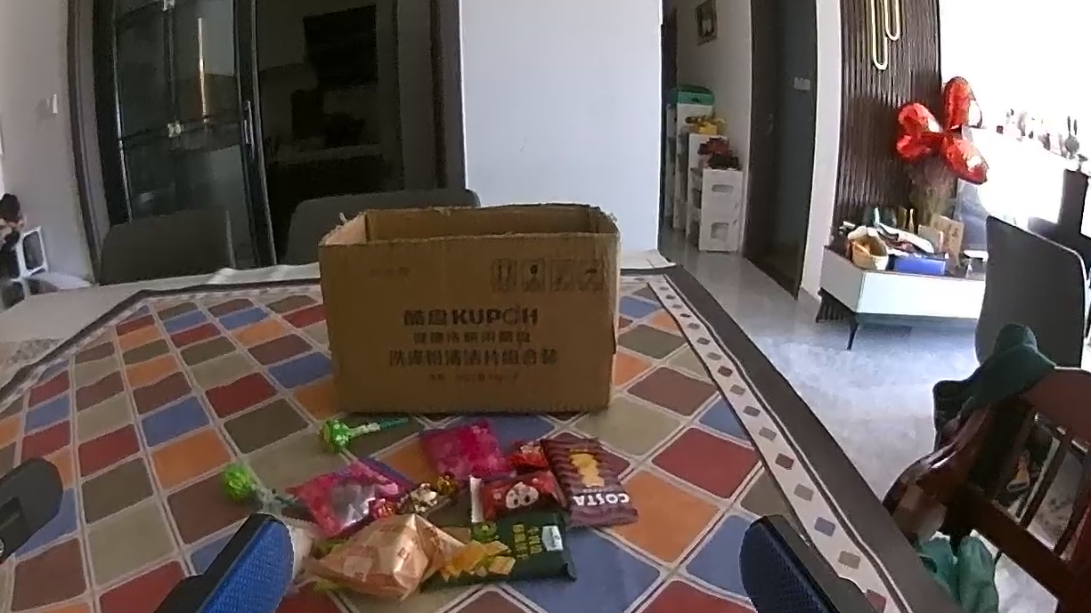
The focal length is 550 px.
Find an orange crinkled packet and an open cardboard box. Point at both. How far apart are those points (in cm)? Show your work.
Orange crinkled packet: pixel (389, 552), depth ≈ 26.3 cm
Open cardboard box: pixel (469, 312), depth ≈ 41.6 cm
Difference in the image plane ≈ 13.7 cm
Depth difference = 41.6 − 26.3 = 15.3 cm
Straight-line distance = √(difference in the image plane² + depth difference²) = √(13.7² + 15.3²) = 20.5 cm
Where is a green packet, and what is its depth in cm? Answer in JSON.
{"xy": [505, 548], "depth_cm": 30.7}
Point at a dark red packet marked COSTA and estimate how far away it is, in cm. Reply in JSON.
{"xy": [590, 481], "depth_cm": 36.2}
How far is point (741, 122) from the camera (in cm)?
337.8
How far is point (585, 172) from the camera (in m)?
1.605
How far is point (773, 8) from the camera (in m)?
2.760
